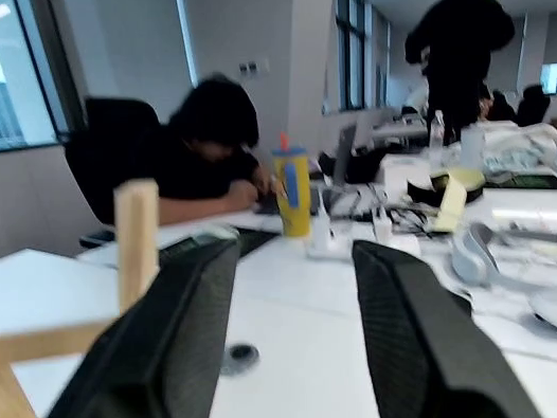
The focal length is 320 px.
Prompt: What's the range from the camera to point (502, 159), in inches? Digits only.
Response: 51.0

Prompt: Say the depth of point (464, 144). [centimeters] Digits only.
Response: 126.1

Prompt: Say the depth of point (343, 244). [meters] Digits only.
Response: 0.659

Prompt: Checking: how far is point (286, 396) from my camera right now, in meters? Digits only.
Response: 0.327

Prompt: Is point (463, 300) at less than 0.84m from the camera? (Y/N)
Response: Y

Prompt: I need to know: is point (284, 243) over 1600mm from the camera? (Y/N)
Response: N

